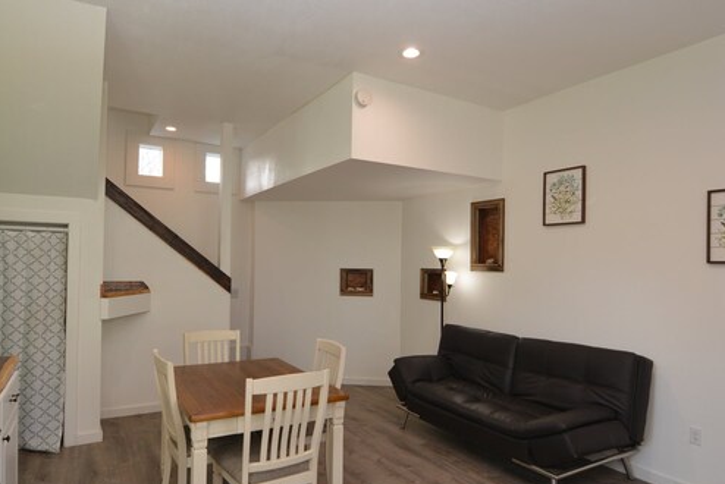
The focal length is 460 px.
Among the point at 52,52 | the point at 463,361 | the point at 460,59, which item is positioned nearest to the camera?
the point at 52,52

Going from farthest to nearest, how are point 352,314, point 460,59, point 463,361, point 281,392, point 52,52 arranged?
point 352,314, point 463,361, point 460,59, point 52,52, point 281,392

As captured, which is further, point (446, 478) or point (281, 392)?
point (446, 478)

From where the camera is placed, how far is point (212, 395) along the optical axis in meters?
2.40

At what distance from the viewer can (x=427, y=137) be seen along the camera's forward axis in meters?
3.92

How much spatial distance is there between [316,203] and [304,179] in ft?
4.75

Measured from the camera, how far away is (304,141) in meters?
4.24

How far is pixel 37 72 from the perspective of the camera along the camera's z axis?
2.73m

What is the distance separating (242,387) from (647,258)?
2.89 metres

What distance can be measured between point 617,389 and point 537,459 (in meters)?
0.80

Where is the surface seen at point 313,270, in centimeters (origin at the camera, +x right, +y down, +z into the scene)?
(-64, 37, 582)

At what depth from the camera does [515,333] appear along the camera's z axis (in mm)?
4147

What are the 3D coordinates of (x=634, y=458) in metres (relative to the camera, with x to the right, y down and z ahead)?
(1.95, 1.56, 3.30)

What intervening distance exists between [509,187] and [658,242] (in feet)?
4.48

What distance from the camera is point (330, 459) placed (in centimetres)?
256

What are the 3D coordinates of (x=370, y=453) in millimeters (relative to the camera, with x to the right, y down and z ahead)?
(59, 1667, 3546)

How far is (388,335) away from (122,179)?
12.5 ft

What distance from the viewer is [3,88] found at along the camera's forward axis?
107 inches

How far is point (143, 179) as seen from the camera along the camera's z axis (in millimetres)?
5678

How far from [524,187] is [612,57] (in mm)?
1220

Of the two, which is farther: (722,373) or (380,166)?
(380,166)

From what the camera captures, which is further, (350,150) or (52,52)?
(350,150)

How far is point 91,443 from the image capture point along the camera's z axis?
11.6 ft
